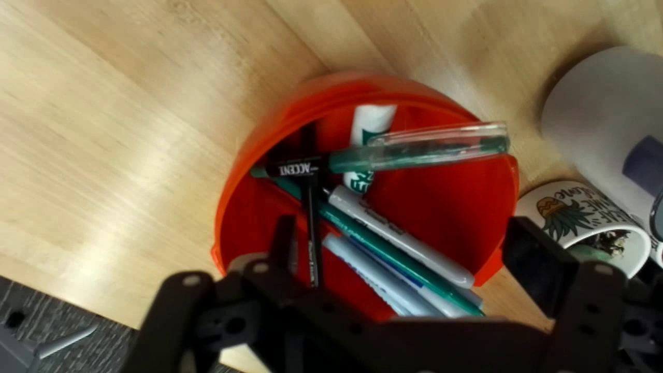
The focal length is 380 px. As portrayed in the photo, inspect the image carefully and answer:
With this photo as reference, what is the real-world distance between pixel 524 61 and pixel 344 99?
14.2 centimetres

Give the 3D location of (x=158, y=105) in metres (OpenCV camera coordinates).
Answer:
(-0.095, -0.045, 0.209)

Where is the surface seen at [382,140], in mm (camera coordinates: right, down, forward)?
(22, -20, 163)

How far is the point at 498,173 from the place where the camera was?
173 millimetres

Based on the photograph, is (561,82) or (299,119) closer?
(299,119)

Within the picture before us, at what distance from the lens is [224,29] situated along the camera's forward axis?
0.190m

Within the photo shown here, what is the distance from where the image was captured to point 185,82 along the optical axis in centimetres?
20.3

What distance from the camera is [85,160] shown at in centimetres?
22.3

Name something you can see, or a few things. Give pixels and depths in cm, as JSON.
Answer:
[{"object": "white marker", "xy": [373, 118], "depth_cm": 16.0}, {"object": "green marker", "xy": [380, 157], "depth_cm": 16.3}]

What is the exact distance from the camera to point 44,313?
1751mm

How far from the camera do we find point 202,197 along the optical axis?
0.248 meters

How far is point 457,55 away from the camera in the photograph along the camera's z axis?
0.214 meters

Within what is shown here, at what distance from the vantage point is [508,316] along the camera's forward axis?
387 millimetres

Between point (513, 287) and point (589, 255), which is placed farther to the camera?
point (513, 287)

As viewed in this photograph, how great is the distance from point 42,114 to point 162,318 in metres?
0.176

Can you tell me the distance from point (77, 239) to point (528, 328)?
10.81 inches

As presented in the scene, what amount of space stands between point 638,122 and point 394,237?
0.125m

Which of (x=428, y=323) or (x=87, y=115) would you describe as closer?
(x=428, y=323)
